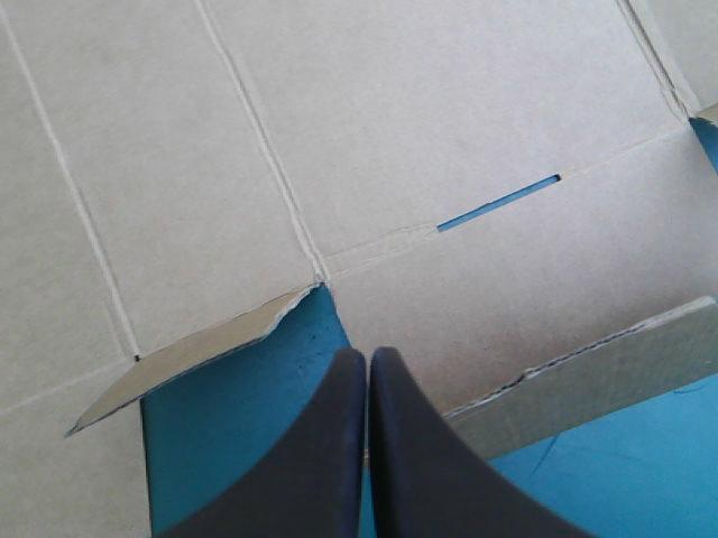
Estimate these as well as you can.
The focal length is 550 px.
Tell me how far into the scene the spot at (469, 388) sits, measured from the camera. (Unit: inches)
10.0 inches, roughly.
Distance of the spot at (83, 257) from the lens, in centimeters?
Maybe 28.1 centimeters.
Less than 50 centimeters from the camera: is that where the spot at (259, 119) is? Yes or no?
Yes
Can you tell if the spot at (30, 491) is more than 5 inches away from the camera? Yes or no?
Yes
